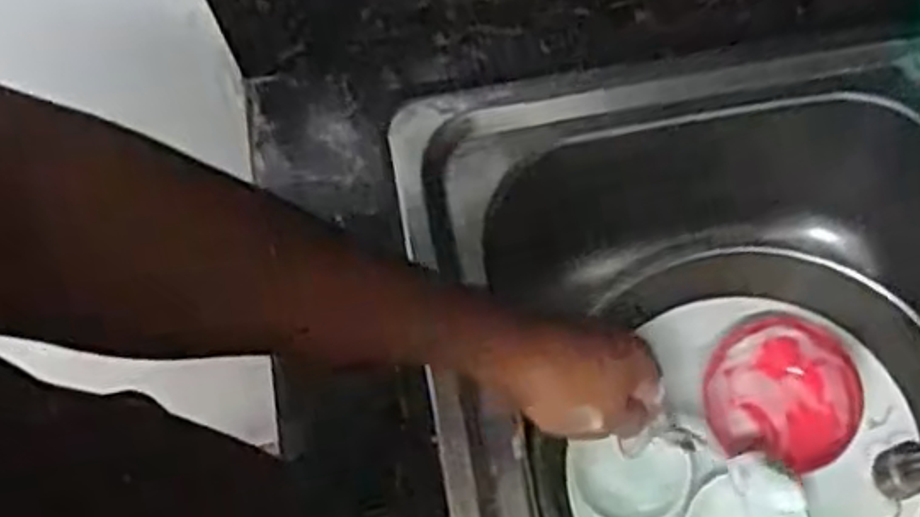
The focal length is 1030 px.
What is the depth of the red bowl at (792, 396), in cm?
74.2
